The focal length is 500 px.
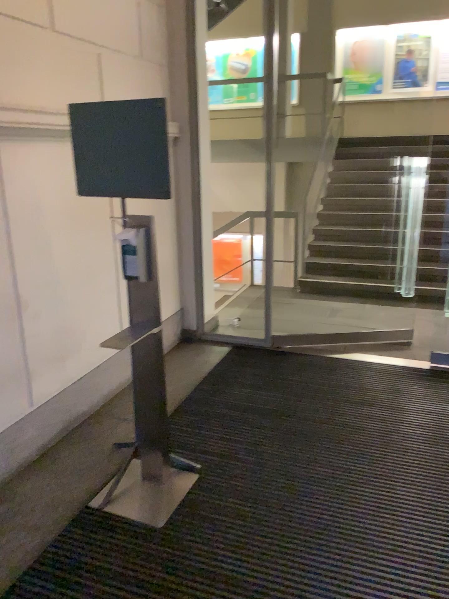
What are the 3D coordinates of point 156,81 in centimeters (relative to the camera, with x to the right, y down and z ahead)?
(-49, -155, 364)

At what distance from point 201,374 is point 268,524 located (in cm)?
161

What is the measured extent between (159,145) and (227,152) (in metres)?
2.10

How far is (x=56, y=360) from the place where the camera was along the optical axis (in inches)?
111

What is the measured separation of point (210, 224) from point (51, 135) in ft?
6.88

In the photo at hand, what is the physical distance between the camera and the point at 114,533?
7.09ft

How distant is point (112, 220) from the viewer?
10.3 feet

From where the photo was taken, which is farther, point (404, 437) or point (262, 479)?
point (404, 437)

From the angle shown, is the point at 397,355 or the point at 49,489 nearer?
the point at 49,489

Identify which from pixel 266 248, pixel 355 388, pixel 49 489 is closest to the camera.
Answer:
pixel 49 489

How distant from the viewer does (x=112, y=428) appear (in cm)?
297

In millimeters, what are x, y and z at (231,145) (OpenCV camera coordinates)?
(67, -1242, 4176)

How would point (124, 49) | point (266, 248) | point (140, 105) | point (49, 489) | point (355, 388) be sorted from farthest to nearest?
point (266, 248), point (355, 388), point (124, 49), point (49, 489), point (140, 105)

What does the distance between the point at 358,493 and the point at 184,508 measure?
83 cm

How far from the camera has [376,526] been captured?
2.19 meters

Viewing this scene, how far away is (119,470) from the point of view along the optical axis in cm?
254

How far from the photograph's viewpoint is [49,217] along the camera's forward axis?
2645mm

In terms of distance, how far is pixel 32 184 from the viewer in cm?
250

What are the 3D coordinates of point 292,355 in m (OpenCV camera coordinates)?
(0.56, 0.51, 4.04)

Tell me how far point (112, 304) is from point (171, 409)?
31.5 inches

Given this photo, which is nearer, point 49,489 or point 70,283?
point 49,489

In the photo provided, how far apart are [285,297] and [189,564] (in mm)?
2931

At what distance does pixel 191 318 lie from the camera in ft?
14.6
